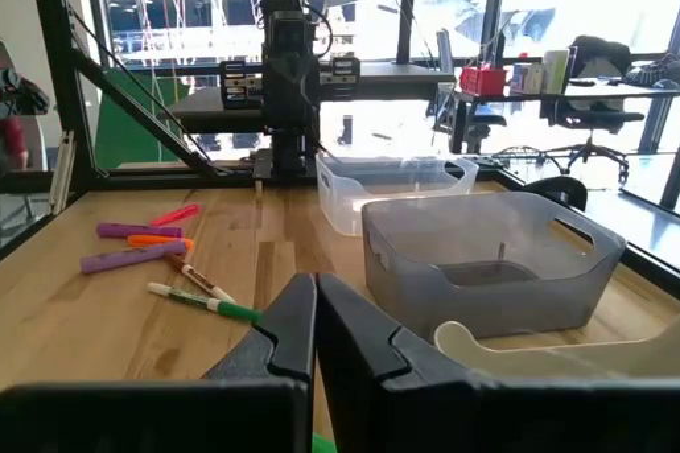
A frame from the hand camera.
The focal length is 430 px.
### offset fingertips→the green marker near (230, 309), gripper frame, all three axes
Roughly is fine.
left by 6 centimeters, down by 17 centimeters, forward by 26 centimeters

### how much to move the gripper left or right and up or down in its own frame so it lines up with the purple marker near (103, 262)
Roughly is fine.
left by 21 centimeters, down by 17 centimeters

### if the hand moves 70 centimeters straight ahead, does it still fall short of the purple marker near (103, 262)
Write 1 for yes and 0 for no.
0

